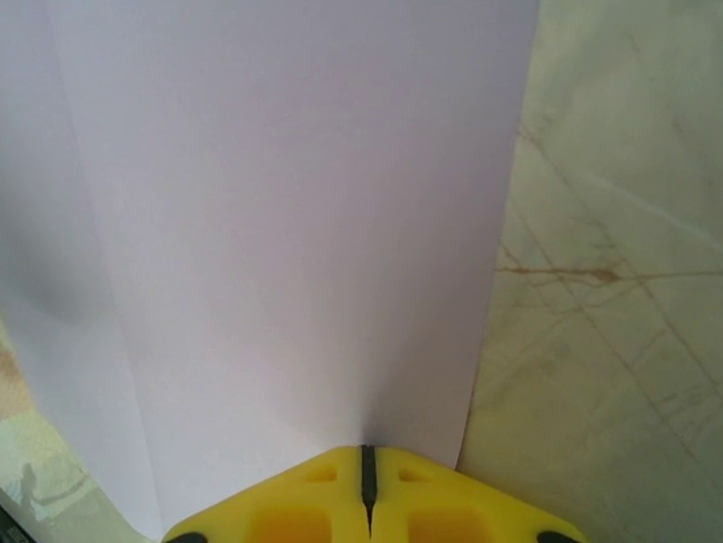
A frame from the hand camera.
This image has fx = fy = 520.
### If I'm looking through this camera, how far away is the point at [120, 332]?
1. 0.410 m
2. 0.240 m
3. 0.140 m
3.

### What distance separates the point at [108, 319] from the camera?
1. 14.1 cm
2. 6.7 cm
1.

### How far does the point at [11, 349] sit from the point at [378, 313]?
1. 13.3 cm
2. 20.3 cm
2.

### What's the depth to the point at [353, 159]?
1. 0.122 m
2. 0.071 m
2.

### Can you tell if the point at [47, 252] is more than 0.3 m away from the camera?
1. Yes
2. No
2.

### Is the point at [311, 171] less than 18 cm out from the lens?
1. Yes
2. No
1.

